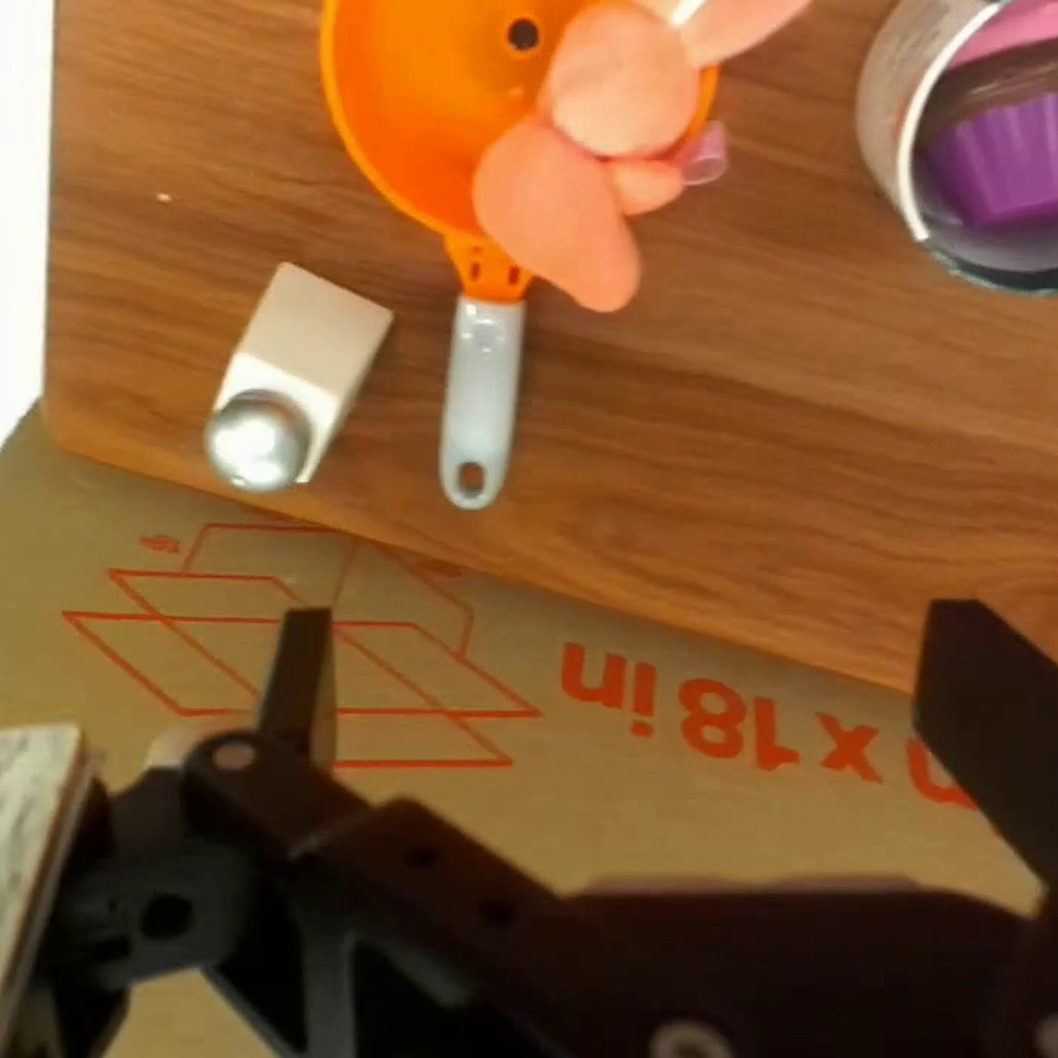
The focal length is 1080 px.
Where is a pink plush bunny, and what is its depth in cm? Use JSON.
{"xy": [591, 163], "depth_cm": 24.2}
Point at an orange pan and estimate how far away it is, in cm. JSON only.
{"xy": [434, 63], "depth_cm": 27.1}
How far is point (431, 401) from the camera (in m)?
0.332
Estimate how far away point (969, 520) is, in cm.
32.2
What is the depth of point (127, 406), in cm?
35.0
